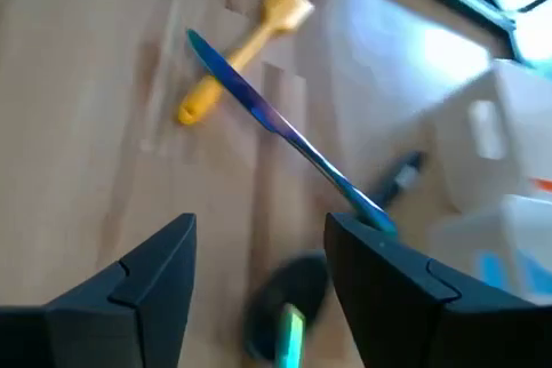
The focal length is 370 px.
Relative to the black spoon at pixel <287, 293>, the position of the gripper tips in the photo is higher.
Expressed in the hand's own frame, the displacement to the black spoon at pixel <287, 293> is 26 millimetres to the right, 108 millimetres down and 99 millimetres forward.
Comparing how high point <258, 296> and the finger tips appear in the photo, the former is lower.
